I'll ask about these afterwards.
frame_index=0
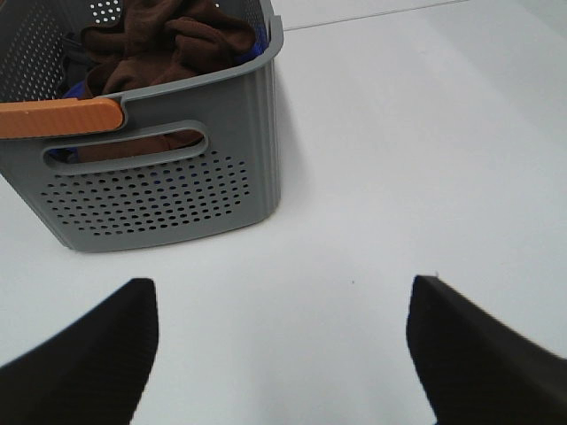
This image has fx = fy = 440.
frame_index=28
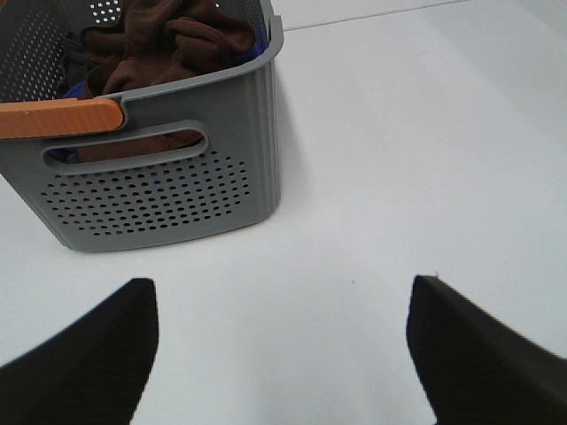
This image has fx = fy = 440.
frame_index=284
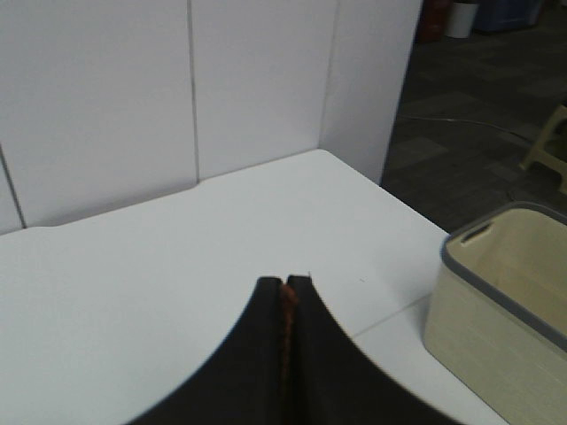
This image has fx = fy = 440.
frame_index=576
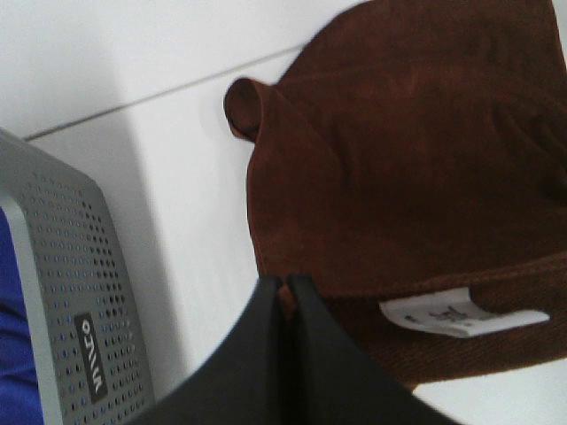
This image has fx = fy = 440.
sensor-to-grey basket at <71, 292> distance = 278 millimeters
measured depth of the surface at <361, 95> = 414 millimeters
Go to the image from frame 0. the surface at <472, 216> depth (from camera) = 442 millimeters
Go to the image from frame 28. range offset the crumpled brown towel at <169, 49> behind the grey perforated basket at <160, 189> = 89 millimeters
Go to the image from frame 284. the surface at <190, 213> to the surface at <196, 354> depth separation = 315 millimeters
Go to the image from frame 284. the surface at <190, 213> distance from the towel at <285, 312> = 960 millimeters
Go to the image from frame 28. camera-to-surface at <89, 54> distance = 510 millimeters
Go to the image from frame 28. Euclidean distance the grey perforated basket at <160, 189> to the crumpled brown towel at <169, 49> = 172 millimeters
